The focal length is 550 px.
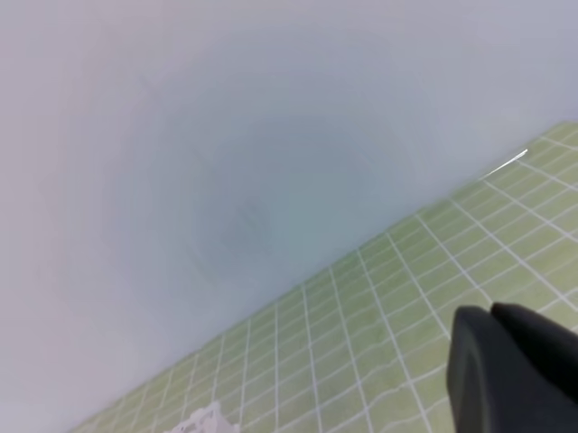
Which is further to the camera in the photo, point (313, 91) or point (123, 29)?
point (313, 91)

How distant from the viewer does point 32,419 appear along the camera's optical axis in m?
0.877

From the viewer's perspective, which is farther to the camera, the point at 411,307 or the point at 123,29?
the point at 123,29

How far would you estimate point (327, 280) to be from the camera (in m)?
0.765

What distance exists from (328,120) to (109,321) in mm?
439

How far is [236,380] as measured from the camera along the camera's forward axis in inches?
26.59

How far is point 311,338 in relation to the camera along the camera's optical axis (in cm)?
64.7

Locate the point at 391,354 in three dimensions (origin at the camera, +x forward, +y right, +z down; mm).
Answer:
(523, 107, 116)

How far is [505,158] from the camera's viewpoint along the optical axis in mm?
746

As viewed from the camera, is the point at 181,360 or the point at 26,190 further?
the point at 181,360

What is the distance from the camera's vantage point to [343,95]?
0.719 m

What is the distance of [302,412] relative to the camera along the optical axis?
533 mm

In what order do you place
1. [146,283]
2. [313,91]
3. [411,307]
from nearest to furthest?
[411,307] < [313,91] < [146,283]

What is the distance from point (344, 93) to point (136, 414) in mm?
525

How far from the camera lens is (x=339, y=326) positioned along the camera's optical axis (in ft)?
2.074

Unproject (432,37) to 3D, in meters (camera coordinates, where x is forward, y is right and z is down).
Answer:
(0.699, 0.193, -0.246)

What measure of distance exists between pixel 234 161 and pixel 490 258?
1.163ft

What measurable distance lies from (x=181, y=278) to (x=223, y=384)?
0.635 feet

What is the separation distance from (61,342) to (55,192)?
234mm

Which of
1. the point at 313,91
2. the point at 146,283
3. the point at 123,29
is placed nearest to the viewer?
the point at 123,29

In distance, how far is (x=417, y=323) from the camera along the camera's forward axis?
0.541m

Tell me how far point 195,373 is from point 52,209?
303 mm

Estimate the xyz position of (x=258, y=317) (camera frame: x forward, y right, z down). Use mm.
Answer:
(804, -30, 125)
